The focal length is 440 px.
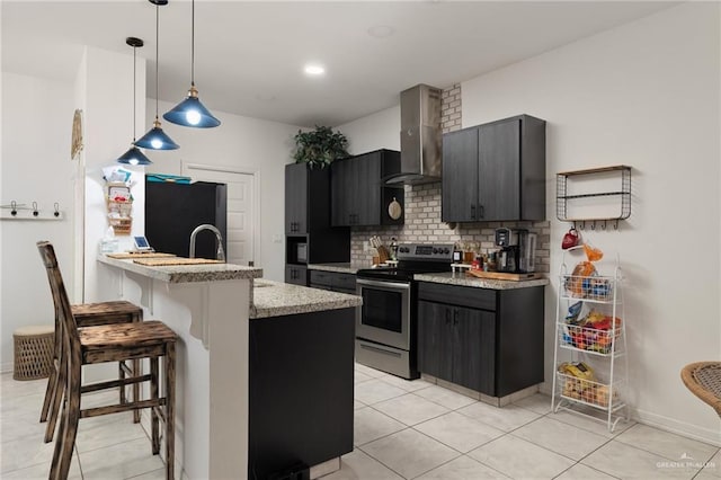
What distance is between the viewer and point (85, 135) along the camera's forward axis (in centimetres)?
348

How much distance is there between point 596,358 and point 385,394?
1.59m

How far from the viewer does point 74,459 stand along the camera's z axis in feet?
7.88

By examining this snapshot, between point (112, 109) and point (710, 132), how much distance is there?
429cm

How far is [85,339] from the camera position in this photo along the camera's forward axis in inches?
79.7

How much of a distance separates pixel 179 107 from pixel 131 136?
1820 millimetres

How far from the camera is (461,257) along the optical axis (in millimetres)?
4062

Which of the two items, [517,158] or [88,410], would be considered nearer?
[88,410]

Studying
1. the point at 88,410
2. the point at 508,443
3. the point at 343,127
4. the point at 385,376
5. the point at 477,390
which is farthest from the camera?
the point at 343,127

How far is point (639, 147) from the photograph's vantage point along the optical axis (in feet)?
9.84

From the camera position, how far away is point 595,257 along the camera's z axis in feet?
9.96

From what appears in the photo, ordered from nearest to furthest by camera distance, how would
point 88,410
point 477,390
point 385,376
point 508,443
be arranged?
point 88,410 → point 508,443 → point 477,390 → point 385,376

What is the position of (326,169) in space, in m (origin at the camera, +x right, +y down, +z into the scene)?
(-0.43, -0.87, 5.43)

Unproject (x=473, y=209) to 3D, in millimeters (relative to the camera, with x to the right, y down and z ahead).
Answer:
(958, -262, 3707)

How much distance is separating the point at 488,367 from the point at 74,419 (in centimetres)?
255

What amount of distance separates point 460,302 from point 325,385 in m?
1.56

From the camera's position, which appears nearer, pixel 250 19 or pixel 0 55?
pixel 250 19

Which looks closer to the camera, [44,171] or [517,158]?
[517,158]

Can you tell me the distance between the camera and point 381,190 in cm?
475

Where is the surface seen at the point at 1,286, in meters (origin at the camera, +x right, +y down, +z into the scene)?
(-3.29, 0.43, 4.02)

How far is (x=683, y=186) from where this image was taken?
9.16 ft

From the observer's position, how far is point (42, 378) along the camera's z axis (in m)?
3.78

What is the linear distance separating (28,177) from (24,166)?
0.11m
